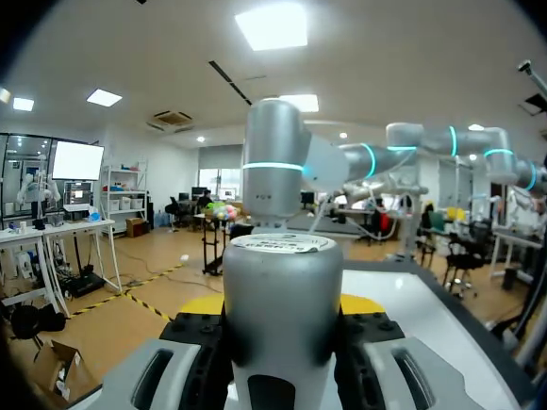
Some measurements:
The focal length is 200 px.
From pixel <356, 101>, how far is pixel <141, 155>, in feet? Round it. About 16 feet.
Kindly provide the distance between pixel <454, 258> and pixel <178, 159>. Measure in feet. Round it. About 21 feet.
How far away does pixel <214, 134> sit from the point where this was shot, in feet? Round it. About 15 feet.
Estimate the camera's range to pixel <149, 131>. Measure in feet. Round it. About 14 feet.
